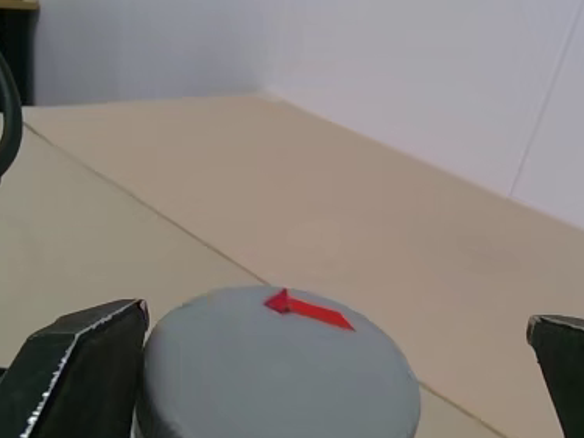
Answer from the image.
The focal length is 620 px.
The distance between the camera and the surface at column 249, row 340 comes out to 9.4 cm.
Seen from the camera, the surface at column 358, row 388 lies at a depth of 9.7 cm.
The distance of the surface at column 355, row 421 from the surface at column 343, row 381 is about 0.8 cm.
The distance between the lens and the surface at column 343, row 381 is 9.8 cm.
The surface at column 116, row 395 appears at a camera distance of 8.1 cm.
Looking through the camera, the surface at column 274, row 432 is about 8.5 cm away.
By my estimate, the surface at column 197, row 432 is 8.2 cm from the camera.
